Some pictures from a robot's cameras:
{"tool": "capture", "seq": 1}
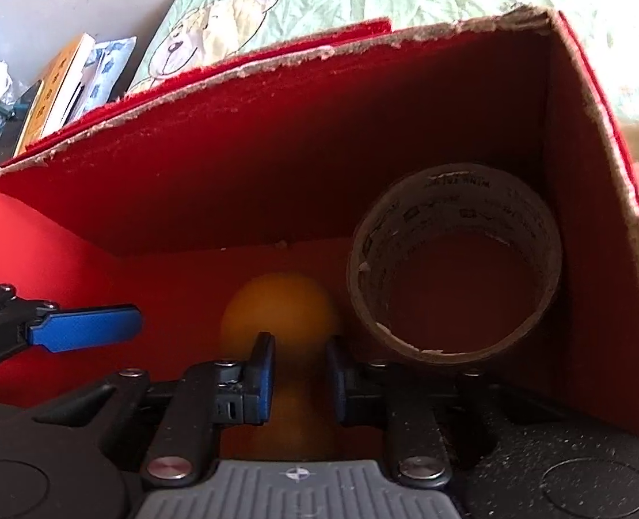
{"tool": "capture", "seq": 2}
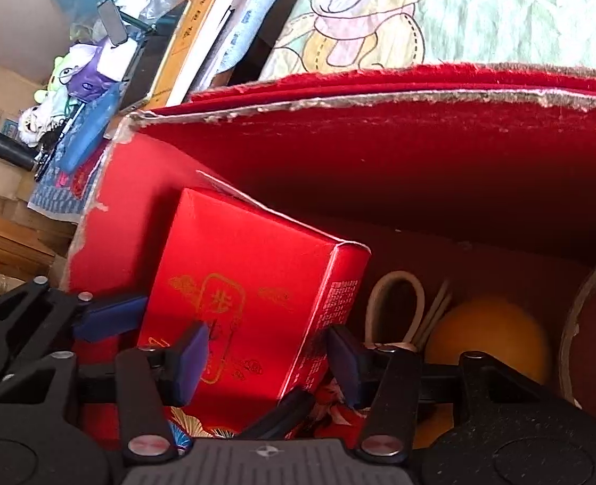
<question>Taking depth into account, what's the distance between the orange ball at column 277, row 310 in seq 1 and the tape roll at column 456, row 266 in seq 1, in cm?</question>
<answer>9.5</answer>
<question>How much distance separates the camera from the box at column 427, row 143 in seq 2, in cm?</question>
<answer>11.8</answer>
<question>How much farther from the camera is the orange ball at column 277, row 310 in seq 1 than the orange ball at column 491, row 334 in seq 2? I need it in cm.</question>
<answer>3.5</answer>
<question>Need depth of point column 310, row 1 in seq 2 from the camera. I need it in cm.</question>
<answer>35.1</answer>
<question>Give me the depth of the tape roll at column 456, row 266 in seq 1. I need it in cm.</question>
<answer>20.7</answer>
